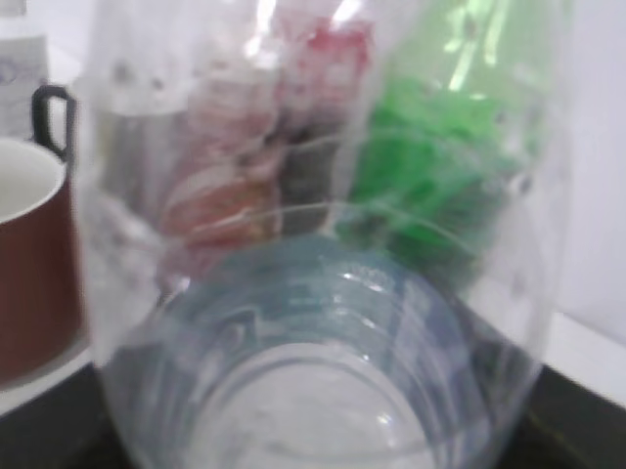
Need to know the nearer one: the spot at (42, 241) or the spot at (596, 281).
The spot at (42, 241).
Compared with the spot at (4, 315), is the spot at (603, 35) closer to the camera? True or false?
False.
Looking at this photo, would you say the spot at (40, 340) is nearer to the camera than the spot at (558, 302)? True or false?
True.
